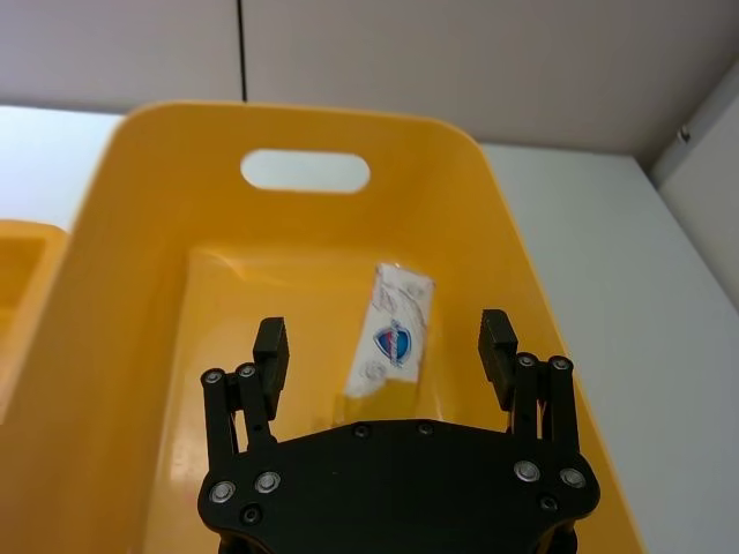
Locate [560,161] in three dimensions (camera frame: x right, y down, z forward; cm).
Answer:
(18.3, -11.1, 43.7)

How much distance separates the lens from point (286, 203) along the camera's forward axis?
297 millimetres

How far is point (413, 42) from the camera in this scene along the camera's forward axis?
1.162 ft

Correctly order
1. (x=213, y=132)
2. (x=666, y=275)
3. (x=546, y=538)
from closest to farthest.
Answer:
1. (x=546, y=538)
2. (x=213, y=132)
3. (x=666, y=275)

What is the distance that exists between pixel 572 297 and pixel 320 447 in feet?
0.946

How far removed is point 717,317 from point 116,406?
0.434 m

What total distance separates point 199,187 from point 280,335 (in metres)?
0.148

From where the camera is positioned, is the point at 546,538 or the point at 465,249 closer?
the point at 546,538

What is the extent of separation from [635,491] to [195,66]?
1.434 ft

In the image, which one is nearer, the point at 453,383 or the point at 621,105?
the point at 453,383

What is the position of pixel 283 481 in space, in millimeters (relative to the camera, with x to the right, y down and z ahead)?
(-21, 49, 108)

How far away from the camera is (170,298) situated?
0.918 ft

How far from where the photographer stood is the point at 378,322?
9.50 inches

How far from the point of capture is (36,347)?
0.511 ft

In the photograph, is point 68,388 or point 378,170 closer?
point 68,388

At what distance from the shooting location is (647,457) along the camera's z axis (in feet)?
0.923

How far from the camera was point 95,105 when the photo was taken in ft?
1.284

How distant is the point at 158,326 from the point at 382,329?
132mm

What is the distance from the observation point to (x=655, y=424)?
0.974 feet

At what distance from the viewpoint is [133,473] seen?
220 mm

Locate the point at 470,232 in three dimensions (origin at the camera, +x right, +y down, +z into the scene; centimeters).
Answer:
(5.9, -2.6, 26.9)

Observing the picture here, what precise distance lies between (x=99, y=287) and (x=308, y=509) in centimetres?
15.1

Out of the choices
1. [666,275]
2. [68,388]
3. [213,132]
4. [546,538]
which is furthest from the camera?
[666,275]
